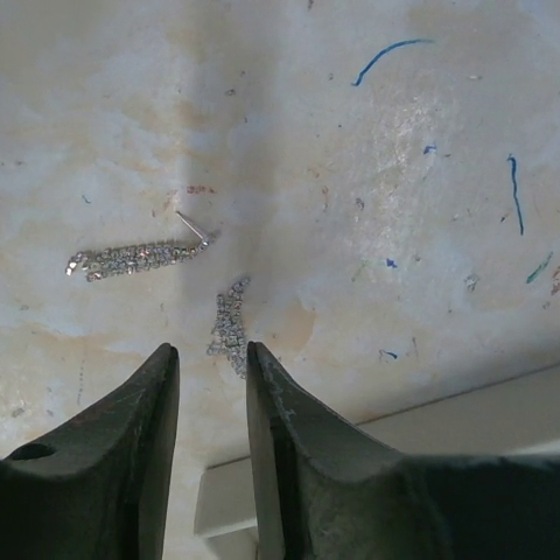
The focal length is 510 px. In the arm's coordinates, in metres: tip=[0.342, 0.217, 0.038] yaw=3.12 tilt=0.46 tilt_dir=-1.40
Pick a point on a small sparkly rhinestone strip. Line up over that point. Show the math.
Small sparkly rhinestone strip: at (117, 261)
Where the gripper would land: (219, 318)
Offset right in the image ~ -0.033 m
Offset up in the image ~ 0.019 m
Image right, in the arm's axes = (cos(yaw), sin(yaw)) = (cos(3.12), sin(3.12)) = (-1.000, 0.022)
Image up, in the arm's axes = (-sin(yaw), cos(yaw)) = (-0.022, -1.000)
Move = offset right * image right + offset up * image up = -0.033 * (-1.000, 0.022) + 0.019 * (-0.022, -1.000) = (0.033, -0.020) m
Target = tip + move = (0.342, 0.217) + (0.033, -0.020) = (0.375, 0.197) m
Length of the move = sqrt(0.033**2 + (-0.020)**2) = 0.039 m
Lined up before the move (within 0.02 m)? 0.039 >= 0.02, so no
